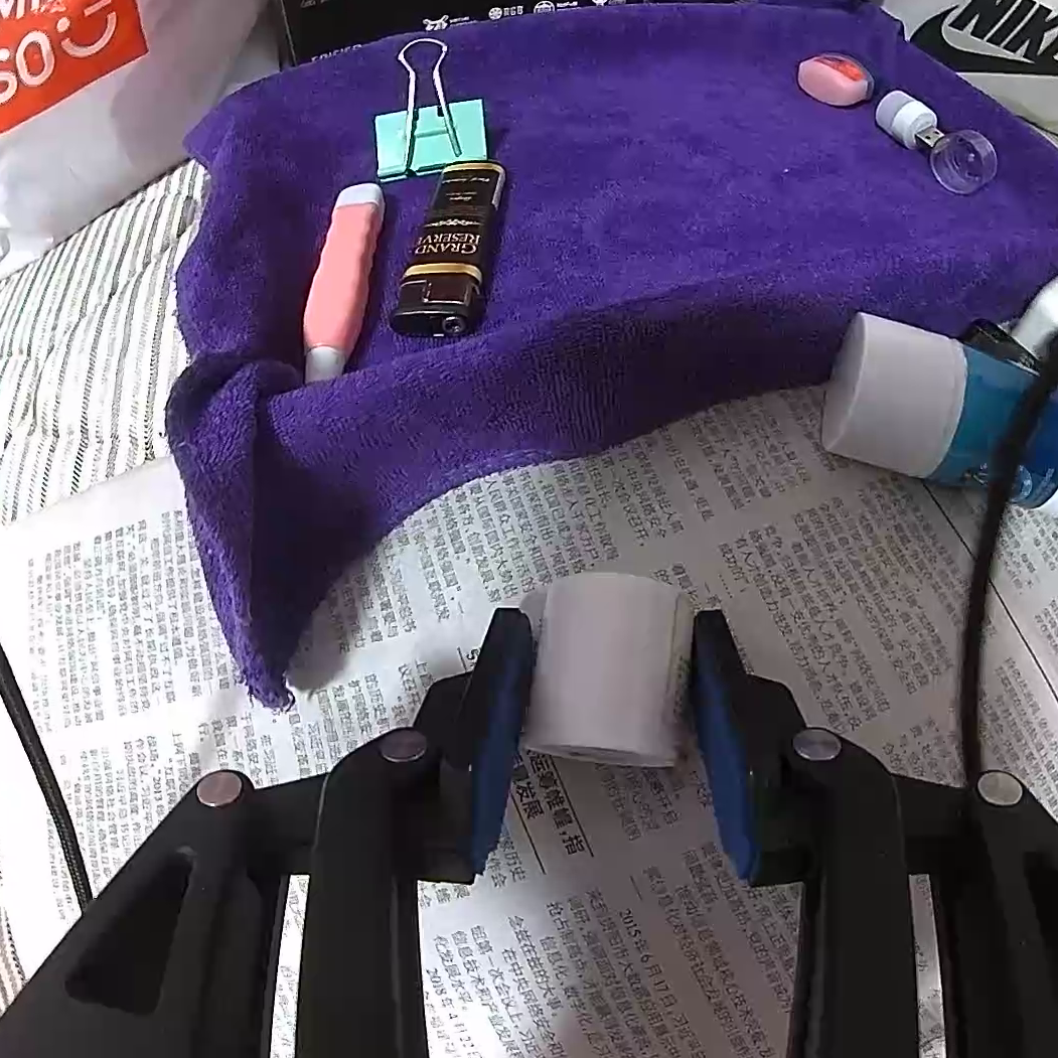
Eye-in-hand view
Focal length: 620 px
Q: Relative to the pink tube, is the camera's pointing error a rightward one?
A: yes
Q: Trimming the image upward from its lower edge, which of the green binder clip or the pink tube is the last to be trimmed off?
A: the green binder clip
